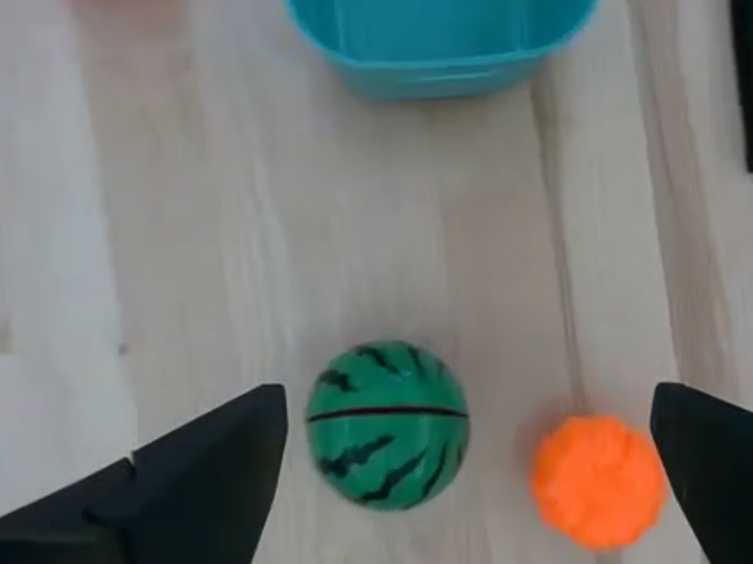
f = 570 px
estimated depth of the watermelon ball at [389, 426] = 0.188 m
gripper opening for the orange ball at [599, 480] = 0.051 m
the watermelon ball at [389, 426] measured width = 0.057 m
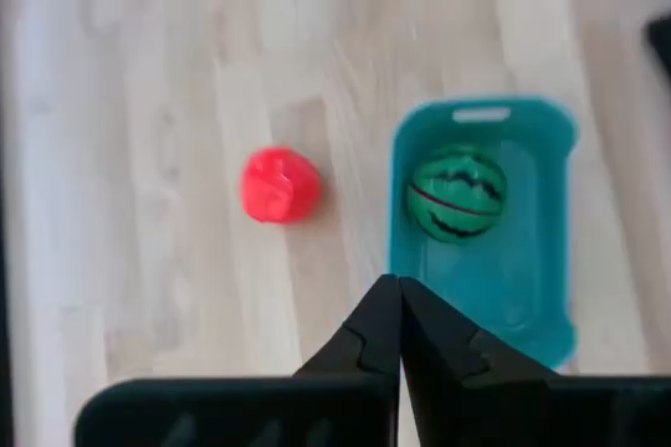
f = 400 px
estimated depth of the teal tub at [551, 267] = 0.258 m
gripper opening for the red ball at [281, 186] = 0.054 m
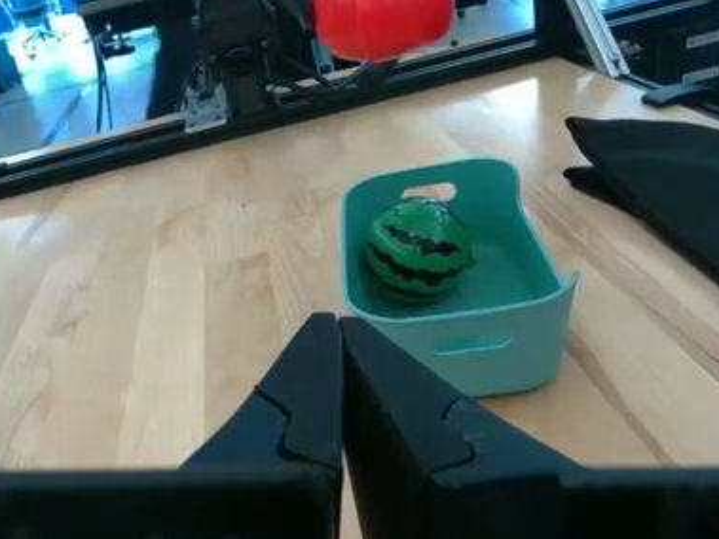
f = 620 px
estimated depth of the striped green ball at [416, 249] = 0.338 m
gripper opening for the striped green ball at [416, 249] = 0.060 m
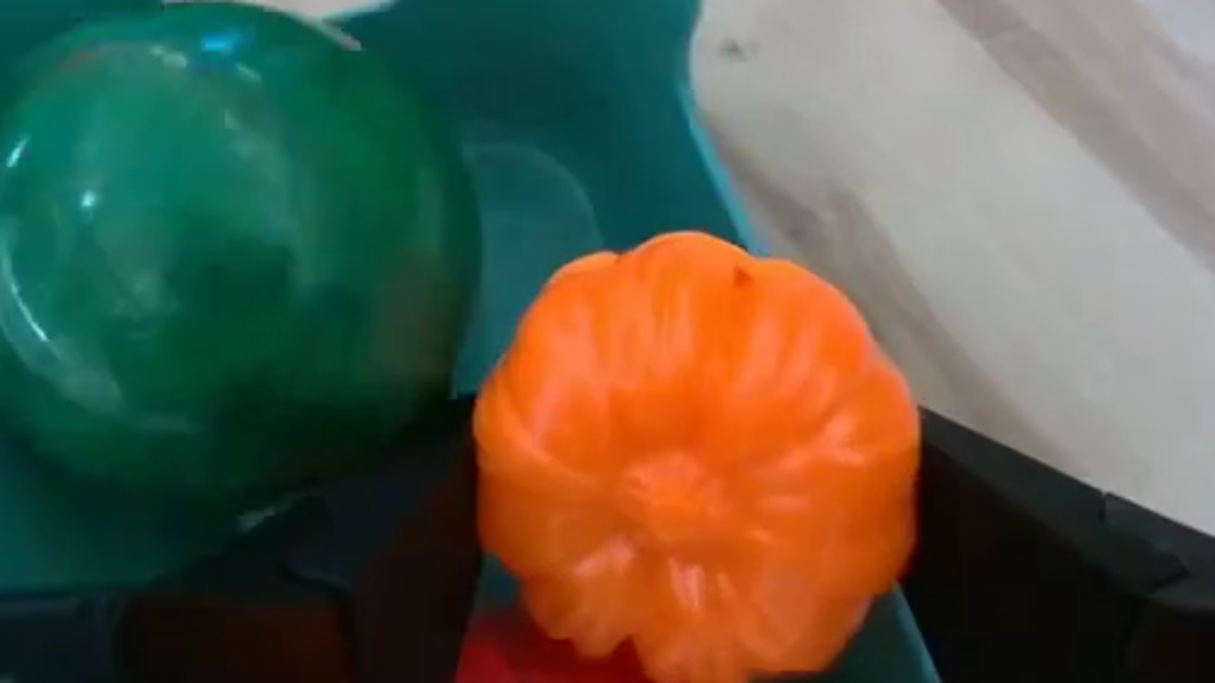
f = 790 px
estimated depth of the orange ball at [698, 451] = 0.080 m
